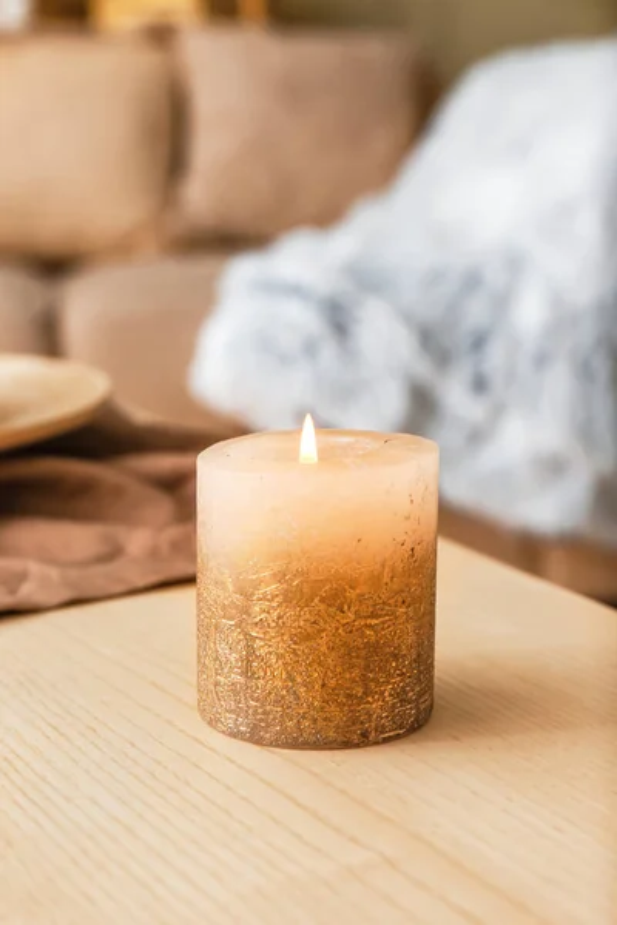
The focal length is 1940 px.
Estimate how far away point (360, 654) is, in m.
0.547
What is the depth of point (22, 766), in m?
0.553
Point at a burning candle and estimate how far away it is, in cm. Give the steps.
Position in the image: (315, 585)
Endpoints: (309, 745), (324, 430)
Apparent size = √((324 − 309)² + (745 − 430)²) = 315 px
Actual size ≈ 8.9 cm
Distance = focal length × actual size / apparent size = 1940 × 8.9 / 315 = 54.8 cm
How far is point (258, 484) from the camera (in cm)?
54.3
